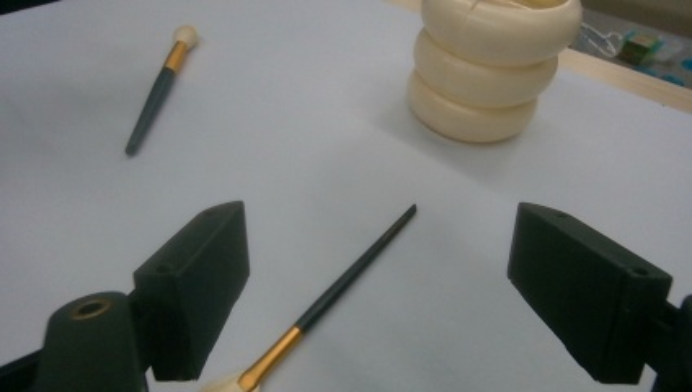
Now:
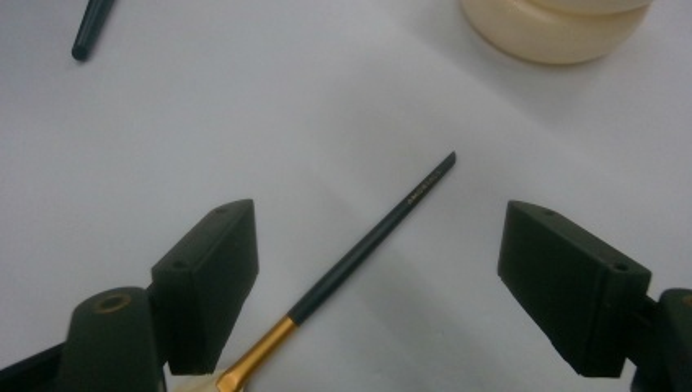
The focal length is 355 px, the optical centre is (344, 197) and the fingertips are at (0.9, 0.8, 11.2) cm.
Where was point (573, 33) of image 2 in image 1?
[488, 120]
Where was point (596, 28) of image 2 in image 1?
[503, 116]
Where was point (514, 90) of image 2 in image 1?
[455, 161]
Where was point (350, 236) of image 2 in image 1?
[340, 266]
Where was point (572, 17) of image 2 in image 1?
[485, 110]
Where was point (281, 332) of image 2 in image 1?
[290, 339]
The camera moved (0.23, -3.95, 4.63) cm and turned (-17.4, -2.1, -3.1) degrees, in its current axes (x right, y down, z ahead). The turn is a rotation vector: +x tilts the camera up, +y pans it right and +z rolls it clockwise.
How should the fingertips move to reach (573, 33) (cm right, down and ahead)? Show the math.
Same point in image 1: (488, 120)
Lens distortion: small
Corrected for the turn = (488, 120) rotated by (17.4, 2.1, 3.1) degrees = (530, 2)
Parallax in x = 530 - 573 = -43 px
Pixels from centre = 530 - 344 = 186 px
Depth = (focal length * move right - pixels from centre * move ahead) / parallax = (355 * 0.23 - 186 * 4.63) / (-43) = (81.65 - 861.18) / (-43) = -779.53 / (-43) = 18.1 cm
Right of the camera ~ 11.8 cm
Down from the camera ~ -8.5 cm
From the fingertips = (right, down, depth) - fingertips = (11.8, -8.5, 18.1) - (0.9, 0.8, 11.2) = (10.9, -9.3, 6.9) cm
Between the fingers? no
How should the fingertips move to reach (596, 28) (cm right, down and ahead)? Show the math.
Same point in image 1: (503, 116)
Lens distortion: small
Corrected for the turn = (503, 116) rotated by (17.4, 2.1, 3.1) degrees = (548, -2)
Parallax in x = 548 - 596 = -48 px
Pixels from centre = 548 - 344 = 204 px
Depth = (focal length * move right - pixels from centre * move ahead) / parallax = (355 * 0.23 - 204 * 4.63) / (-48) = (81.65 - 944.52) / (-48) = -862.87 / (-48) = 18.0 cm
Right of the camera ~ 12.9 cm
Down from the camera ~ -8.7 cm
From the fingertips = (right, down, depth) - fingertips = (12.9, -8.7, 18.0) - (0.9, 0.8, 11.2) = (12.0, -9.5, 6.8) cm
Between the fingers? no
